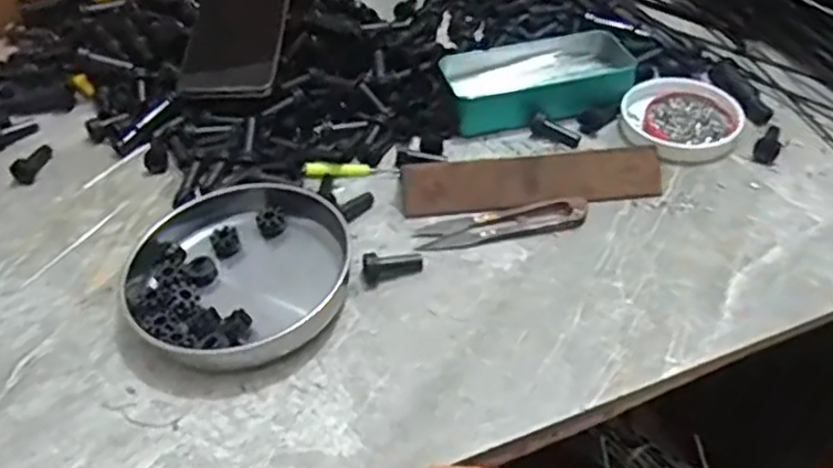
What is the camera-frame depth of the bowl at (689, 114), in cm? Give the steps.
Edges: (617, 119), (746, 119)
Real span across the view ≈ 9.9 cm
Span in pixels = 746 − 617 = 129 px
Focal length ≈ 730 px
Distance from the camera = focal length × real span / span in pixels = 730 × 9.9 / 129 = 56.0 cm
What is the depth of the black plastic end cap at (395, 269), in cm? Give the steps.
Edges: (362, 269), (422, 269)
Real span across the view ≈ 3.9 cm
Span in pixels = 422 − 362 = 60 px
Distance from the camera = focal length × real span / span in pixels = 730 × 3.9 / 60 = 47.5 cm
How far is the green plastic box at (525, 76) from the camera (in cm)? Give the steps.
Edges: (454, 97), (637, 64)
Real span across the view ≈ 15.2 cm
Span in pixels = √((637 − 454)² + (97 − 64)²) = 186 px
Distance from the camera = focal length × real span / span in pixels = 730 × 15.2 / 186 = 59.7 cm
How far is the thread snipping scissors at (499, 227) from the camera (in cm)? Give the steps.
Edges: (414, 238), (588, 207)
Real span across the view ≈ 12.0 cm
Span in pixels = √((588 − 414)² + (238 − 207)²) = 177 px
Distance from the camera = focal length × real span / span in pixels = 730 × 12.0 / 177 = 49.5 cm
